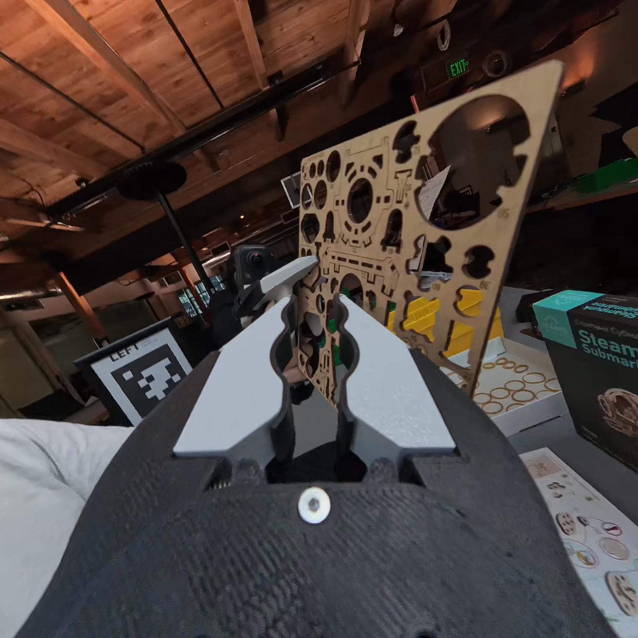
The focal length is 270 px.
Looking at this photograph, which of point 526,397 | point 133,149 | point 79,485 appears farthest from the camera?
point 133,149

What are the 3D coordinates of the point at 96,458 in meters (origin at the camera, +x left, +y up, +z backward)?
(0.289, -0.181, -0.347)

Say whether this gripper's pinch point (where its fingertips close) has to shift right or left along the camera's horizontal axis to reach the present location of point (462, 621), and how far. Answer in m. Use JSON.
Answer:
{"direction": "right", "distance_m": 0.022}

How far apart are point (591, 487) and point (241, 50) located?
432.8 centimetres

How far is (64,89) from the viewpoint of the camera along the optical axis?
2.563 meters

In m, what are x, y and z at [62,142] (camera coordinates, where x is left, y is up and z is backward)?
(2.997, 2.065, -3.129)

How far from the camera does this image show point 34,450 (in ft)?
1.011

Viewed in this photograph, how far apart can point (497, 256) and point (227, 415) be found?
99 millimetres

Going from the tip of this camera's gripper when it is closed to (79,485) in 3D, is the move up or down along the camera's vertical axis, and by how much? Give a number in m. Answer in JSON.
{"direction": "down", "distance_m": 0.214}

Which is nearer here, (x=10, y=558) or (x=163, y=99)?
(x=10, y=558)

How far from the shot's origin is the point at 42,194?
12.483 ft

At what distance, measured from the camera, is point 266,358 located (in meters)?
0.091

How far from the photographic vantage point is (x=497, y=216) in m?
0.090

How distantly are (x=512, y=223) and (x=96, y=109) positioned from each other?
439.9 cm

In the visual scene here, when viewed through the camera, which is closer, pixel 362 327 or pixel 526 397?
pixel 362 327

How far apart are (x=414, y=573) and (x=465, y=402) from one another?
45mm

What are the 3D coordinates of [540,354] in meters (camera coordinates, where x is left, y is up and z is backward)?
(-0.346, -0.056, -0.418)

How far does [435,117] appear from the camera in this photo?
0.108m

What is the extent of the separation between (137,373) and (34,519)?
53.9cm

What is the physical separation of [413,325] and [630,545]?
41.6cm

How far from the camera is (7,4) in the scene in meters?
1.834

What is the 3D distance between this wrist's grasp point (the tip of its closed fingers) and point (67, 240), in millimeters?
6845

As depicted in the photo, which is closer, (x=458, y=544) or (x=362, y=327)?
(x=458, y=544)

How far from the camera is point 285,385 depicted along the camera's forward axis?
0.080 meters

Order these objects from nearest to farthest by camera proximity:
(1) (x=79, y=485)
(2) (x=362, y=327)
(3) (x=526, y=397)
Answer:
1. (2) (x=362, y=327)
2. (1) (x=79, y=485)
3. (3) (x=526, y=397)

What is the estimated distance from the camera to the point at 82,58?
7.763 feet

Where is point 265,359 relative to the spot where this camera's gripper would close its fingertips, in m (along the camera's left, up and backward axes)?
(0.017, -0.027, 0.063)
